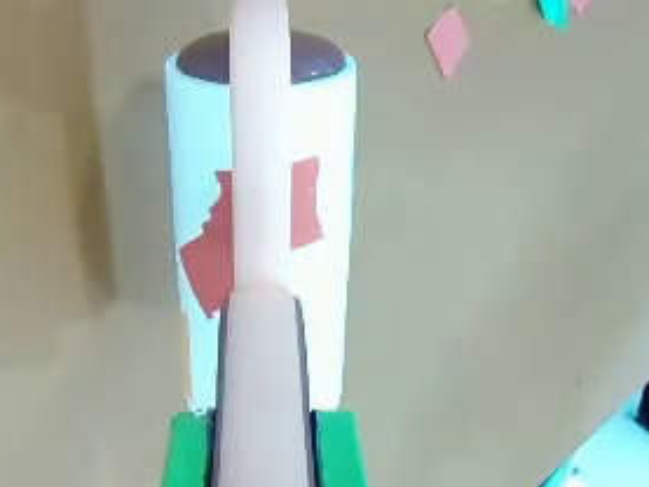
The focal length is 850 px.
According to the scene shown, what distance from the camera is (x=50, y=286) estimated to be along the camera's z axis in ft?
0.78

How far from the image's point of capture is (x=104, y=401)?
0.27 metres

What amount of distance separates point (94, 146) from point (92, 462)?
111mm

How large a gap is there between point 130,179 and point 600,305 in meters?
0.40

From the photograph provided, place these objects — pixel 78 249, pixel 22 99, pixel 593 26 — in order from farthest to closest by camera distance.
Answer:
pixel 593 26 → pixel 78 249 → pixel 22 99

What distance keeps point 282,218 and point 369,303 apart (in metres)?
0.21

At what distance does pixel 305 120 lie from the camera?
0.525ft

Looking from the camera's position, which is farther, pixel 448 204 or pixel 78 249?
pixel 448 204

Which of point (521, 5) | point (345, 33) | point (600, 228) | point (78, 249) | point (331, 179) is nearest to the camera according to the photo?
point (331, 179)

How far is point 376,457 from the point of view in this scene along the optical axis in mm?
406

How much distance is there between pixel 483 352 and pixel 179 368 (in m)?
0.21

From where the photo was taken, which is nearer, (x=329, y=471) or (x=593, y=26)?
(x=329, y=471)

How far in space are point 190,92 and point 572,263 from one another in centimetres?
38.0

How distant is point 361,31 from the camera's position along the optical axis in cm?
29.5

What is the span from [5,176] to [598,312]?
0.44m

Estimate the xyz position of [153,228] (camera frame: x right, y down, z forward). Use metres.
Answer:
(-0.053, -0.005, 0.259)

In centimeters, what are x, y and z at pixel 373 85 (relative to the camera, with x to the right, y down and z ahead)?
(1.9, -5.8, 31.0)

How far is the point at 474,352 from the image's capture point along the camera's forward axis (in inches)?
17.34

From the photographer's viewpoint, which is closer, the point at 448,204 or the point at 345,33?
the point at 345,33

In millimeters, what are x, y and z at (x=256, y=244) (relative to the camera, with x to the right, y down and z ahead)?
(-12, 0, 149)

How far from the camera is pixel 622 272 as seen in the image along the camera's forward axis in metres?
0.56

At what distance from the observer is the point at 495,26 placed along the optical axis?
0.35 metres

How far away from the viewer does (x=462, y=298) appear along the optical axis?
41.1cm
